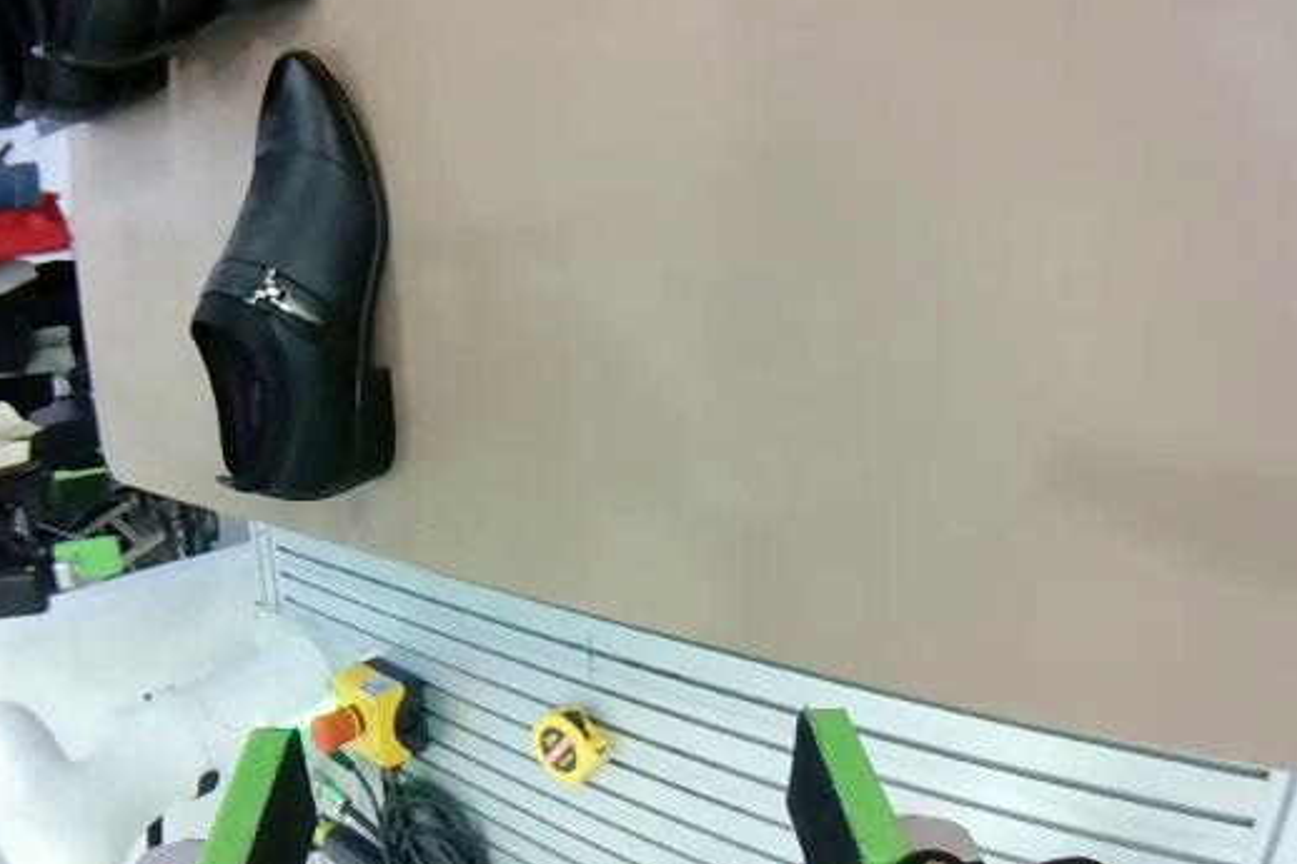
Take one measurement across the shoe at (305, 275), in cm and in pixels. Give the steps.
Real span ≈ 10.5 cm
Edge pixels: (206, 279), (382, 272)
Span in the image = √((382 - 206)² + (279 - 272)²) = 176 px
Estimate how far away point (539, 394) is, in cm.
46.1
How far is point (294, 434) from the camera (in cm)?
49.7
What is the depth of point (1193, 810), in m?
0.374
